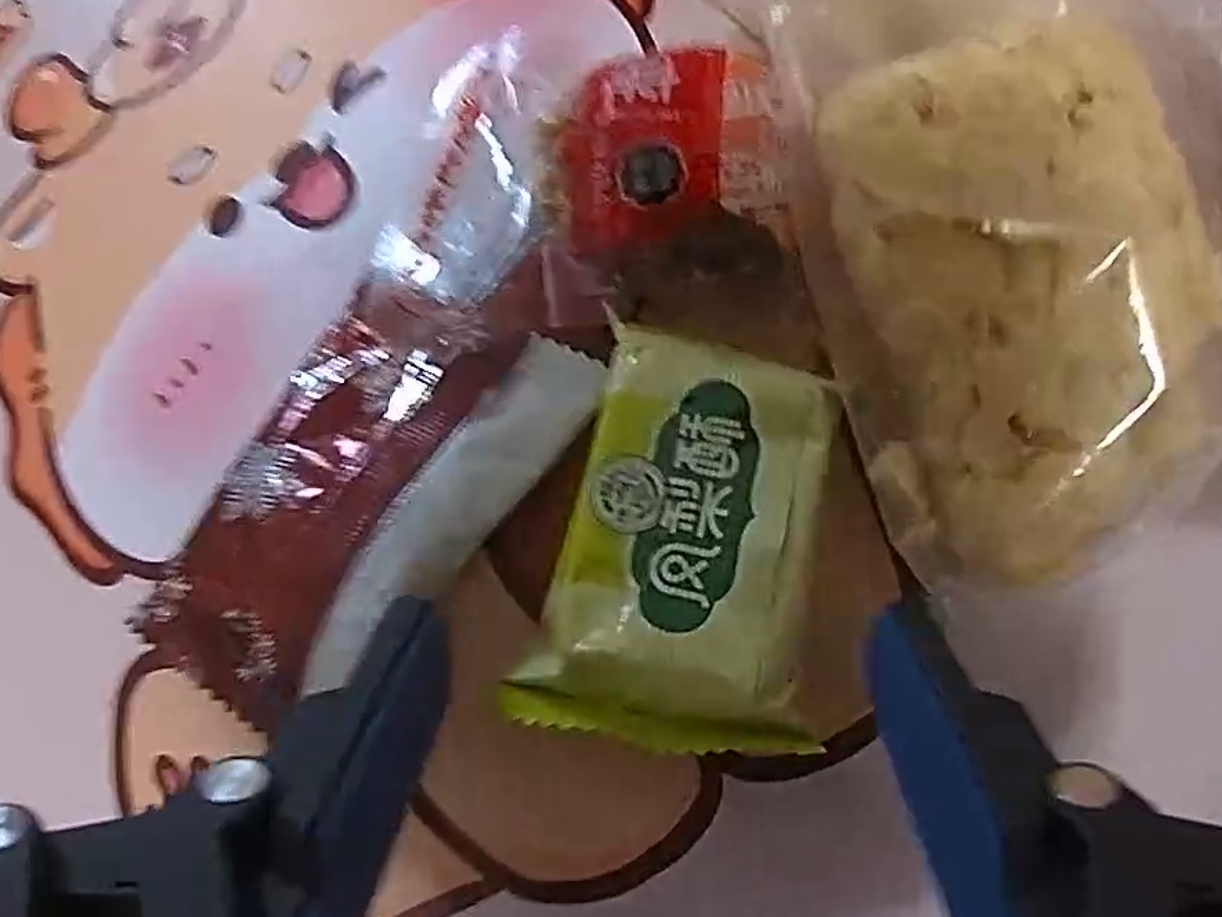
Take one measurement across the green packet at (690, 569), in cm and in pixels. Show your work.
Actual size ≈ 6.1 cm
Edge pixels: (654, 748), (735, 352)
Apparent size = √((735 − 654)² + (748 − 352)²) = 404 px
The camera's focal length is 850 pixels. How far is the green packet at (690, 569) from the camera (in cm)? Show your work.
Distance = focal length × actual size / apparent size = 850 × 6.1 / 404 = 12.8 cm
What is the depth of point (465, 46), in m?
0.174
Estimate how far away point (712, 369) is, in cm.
13.1
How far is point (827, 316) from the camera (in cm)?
12.1
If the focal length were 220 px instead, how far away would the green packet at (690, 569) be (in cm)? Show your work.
Distance = focal length × actual size / apparent size = 220 × 6.1 / 404 = 3.3 cm
